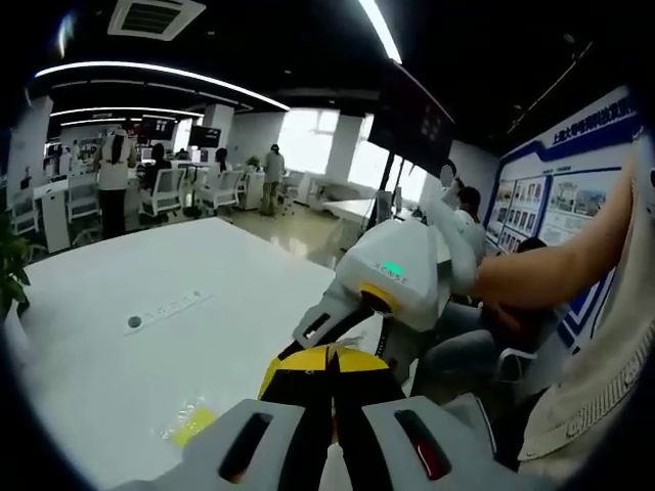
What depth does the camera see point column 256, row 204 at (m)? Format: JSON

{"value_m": 4.312}

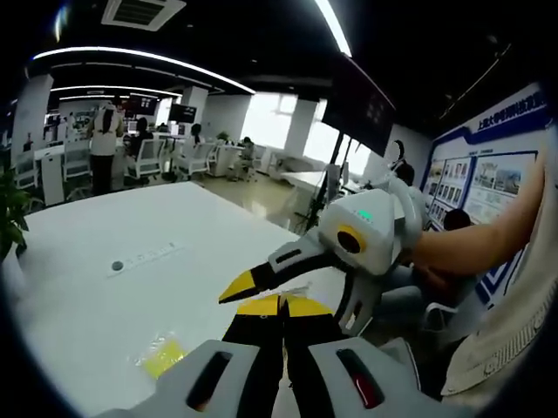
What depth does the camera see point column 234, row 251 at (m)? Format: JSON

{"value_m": 0.618}

